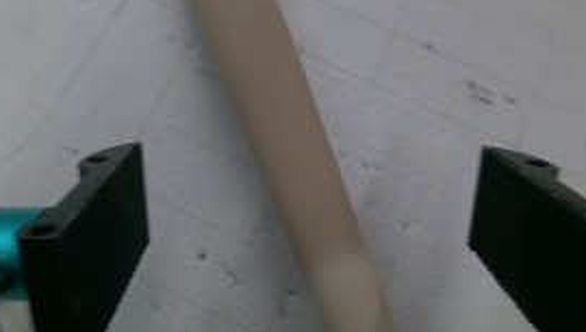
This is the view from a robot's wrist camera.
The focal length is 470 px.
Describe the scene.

A long, smooth tan rod-like object lies diagonally across a pale, scuffed surface with faint lines and dark marks. Black gripper jaws are visible on the left and right, with a bit of teal at the left edge.

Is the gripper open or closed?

The gripper is open, with its two jaws apart.

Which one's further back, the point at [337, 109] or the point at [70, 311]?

The point at [337, 109].

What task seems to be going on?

Possibly grasping a long tan object.

